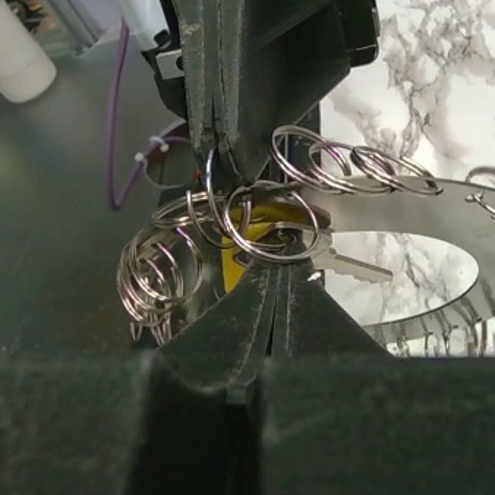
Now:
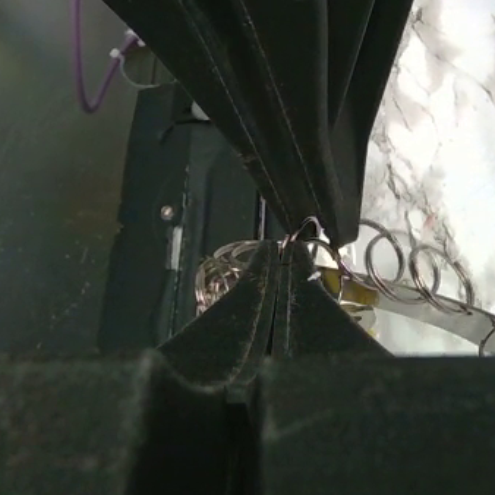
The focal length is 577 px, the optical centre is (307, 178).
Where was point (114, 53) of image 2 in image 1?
[139, 157]
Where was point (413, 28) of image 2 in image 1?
[422, 131]
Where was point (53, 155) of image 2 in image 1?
[75, 253]
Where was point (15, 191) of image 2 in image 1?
[35, 288]
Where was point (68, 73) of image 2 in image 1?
[92, 176]
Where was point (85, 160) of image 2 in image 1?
[107, 257]
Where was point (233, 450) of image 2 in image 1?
on the gripper
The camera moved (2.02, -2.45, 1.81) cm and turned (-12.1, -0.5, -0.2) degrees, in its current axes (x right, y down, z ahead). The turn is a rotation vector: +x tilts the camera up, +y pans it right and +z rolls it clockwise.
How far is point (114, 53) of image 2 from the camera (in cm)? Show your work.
In image 1: (139, 157)
Lens distortion: small
Corrected for the turn = (139, 157) rotated by (12.1, 0.5, 0.2) degrees = (140, 32)
Shift in x = 140 - 114 = 26 px
Pixels from centre = 140 - 307 = -167 px
Depth = (focal length * move right - pixels from centre * move ahead) / shift = (577 * 2.02 - (-167) * 1.81) / 26 = (1165.54 - (-302.27)) / 26 = 1467.81 / 26 = 56.5 cm
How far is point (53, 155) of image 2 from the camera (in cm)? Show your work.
In image 1: (75, 253)
Lens distortion: small
Corrected for the turn = (75, 253) rotated by (12.1, 0.5, 0.2) degrees = (82, 130)
Shift in x = 82 - 53 = 29 px
Pixels from centre = 82 - 307 = -225 px
Depth = (focal length * move right - pixels from centre * move ahead) / shift = (577 * 2.02 - (-225) * 1.81) / 29 = (1165.54 - (-407.25)) / 29 = 1572.79 / 29 = 54.2 cm
